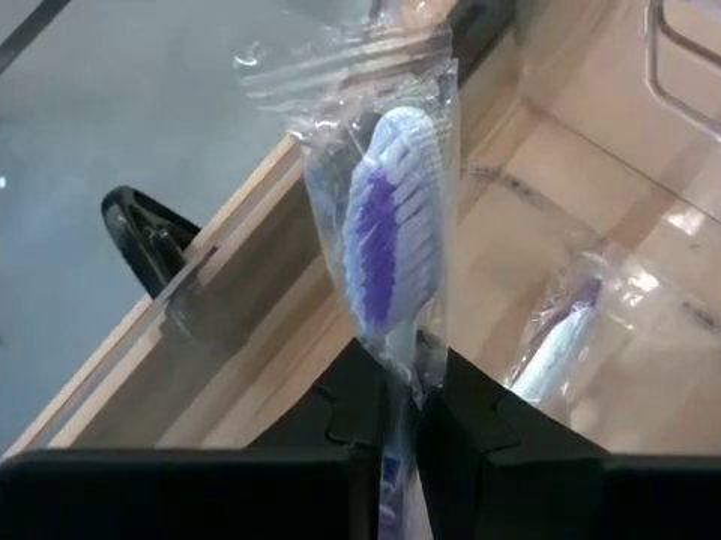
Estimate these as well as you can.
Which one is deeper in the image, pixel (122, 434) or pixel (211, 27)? pixel (211, 27)
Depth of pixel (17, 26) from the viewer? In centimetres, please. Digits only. 147.6
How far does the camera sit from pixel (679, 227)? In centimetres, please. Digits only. 18.7
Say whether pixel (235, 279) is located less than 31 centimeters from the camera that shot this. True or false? true
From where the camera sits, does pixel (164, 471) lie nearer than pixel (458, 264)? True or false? true
